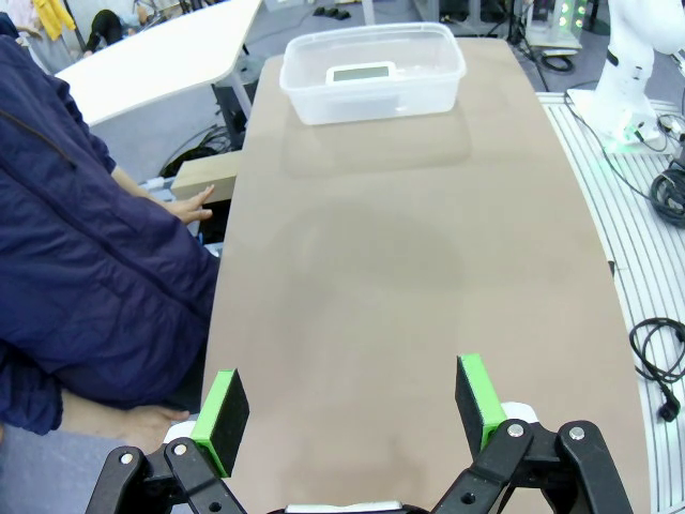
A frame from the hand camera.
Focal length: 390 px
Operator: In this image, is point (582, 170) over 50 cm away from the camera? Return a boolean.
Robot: true
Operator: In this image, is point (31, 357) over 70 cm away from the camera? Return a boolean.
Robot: false
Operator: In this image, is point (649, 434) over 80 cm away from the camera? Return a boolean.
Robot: false
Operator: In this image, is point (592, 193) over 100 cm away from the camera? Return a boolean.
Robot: false
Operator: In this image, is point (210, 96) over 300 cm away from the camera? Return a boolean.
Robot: false
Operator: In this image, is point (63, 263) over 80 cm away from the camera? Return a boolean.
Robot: false
